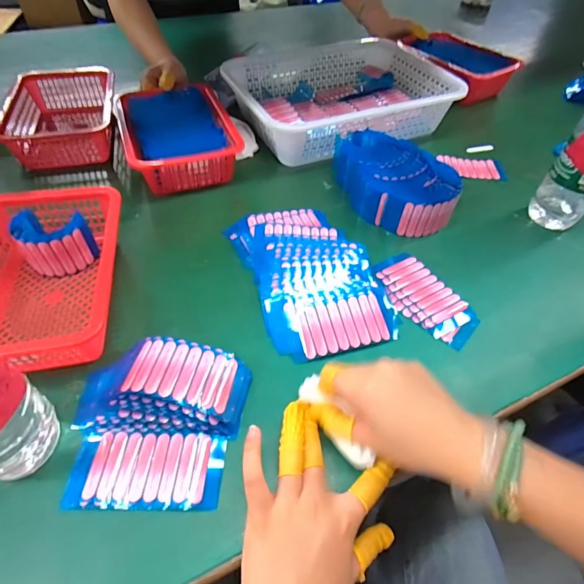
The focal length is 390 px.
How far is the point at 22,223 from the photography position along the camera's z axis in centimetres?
42.3

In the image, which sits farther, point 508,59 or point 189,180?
point 508,59

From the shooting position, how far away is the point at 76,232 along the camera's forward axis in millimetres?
424

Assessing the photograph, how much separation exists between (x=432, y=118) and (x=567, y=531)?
2.054 feet

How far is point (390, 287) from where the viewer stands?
451 mm

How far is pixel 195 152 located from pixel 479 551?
0.652m

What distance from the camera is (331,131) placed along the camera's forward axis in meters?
0.581

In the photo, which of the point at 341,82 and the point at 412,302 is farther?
the point at 341,82

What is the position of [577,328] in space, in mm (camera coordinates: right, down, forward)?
(324, 41, 438)

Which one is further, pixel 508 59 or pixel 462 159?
pixel 508 59

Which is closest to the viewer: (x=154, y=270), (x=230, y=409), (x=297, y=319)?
(x=230, y=409)

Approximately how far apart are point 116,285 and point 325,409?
279 millimetres

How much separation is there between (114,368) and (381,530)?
0.276 metres

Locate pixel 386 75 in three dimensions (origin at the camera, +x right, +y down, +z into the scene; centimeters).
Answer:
(18.7, -42.9, 76.4)

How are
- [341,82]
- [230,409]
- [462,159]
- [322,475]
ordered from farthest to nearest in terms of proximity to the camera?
[341,82] → [462,159] → [230,409] → [322,475]

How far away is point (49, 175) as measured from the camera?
0.590 metres

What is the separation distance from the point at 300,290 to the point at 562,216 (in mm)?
392

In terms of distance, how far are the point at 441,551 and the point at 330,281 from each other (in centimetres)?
38.9

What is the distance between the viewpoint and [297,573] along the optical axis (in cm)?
24.7

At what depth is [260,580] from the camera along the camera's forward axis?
0.816 feet

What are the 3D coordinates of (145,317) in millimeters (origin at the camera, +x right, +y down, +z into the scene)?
(-158, 27, 416)

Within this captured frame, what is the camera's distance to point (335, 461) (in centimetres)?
31.9

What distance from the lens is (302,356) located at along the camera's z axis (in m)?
0.385
